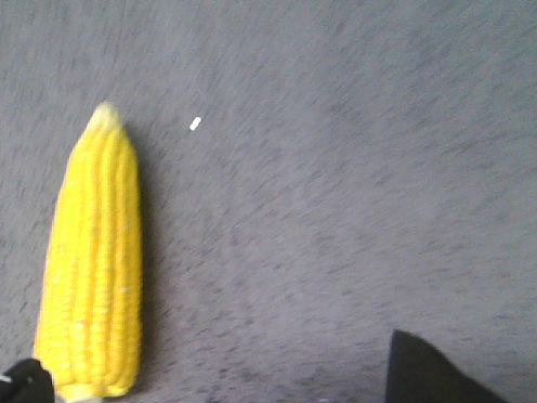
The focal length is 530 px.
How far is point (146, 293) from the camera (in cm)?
30.6
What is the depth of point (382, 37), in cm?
38.4
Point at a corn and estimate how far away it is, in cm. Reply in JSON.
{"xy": [88, 335], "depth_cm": 25.0}
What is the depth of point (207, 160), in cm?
34.7
